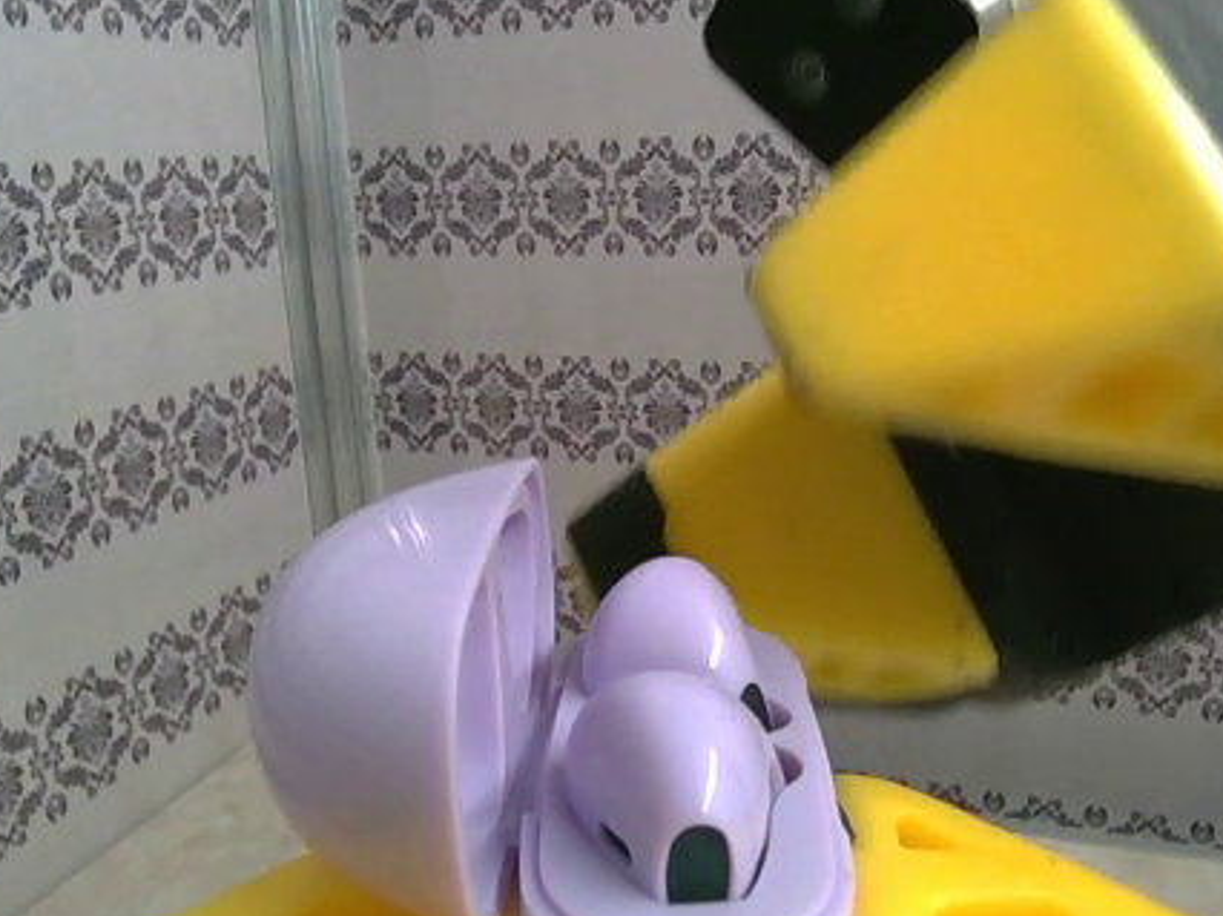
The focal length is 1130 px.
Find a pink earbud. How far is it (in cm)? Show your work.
Location: (670, 768)
Edges: (652, 894), (684, 673)
Span in the image = √((684 − 652)² + (894 − 673)²) = 223 px
Physical span ≈ 1.3 cm
Depth = focal length × physical span / span in the image = 1130 × 1.3 / 223 = 6.6 cm
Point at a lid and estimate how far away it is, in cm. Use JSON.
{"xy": [400, 641], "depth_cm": 6.4}
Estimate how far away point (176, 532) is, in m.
0.665
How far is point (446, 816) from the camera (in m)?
0.060
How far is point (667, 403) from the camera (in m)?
0.709
